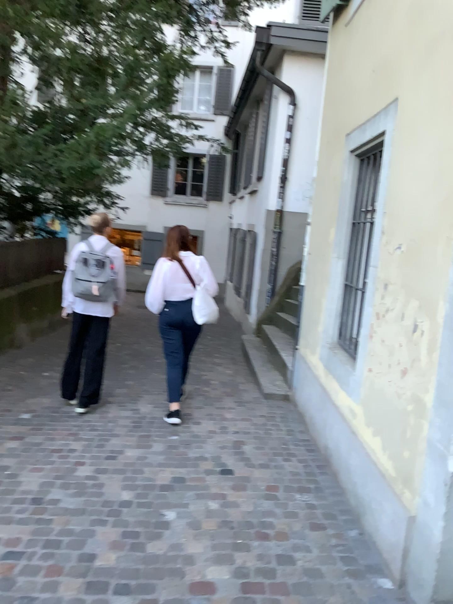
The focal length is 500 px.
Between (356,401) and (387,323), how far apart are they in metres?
0.59

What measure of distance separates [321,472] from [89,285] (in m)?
2.31

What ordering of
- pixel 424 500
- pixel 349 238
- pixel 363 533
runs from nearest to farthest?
1. pixel 424 500
2. pixel 363 533
3. pixel 349 238

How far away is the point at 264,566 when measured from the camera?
231 centimetres

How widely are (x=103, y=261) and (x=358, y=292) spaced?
7.11 ft

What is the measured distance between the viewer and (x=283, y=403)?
15.6 ft

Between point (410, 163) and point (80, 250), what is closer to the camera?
point (410, 163)

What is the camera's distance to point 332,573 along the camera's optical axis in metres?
2.28

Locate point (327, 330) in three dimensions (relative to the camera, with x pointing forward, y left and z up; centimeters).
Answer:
(385, -78, -27)

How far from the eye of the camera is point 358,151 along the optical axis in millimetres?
3307

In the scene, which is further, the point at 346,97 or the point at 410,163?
the point at 346,97

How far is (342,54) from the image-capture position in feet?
13.2

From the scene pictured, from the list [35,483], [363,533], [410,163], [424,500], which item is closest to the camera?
[424,500]

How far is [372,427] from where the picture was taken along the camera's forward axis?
267 centimetres

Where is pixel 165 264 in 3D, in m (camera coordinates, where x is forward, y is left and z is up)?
(4.22, 0.51, 0.26)

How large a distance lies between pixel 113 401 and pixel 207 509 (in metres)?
2.04

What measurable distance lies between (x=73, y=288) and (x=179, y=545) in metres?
2.41

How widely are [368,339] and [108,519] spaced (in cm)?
170

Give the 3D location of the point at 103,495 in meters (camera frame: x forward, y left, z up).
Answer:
(2.88, 0.70, -1.15)

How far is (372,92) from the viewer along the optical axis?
305 centimetres

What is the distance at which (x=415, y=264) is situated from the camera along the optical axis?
2.27m

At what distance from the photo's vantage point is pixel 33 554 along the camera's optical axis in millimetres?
2334

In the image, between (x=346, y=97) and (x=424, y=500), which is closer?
(x=424, y=500)
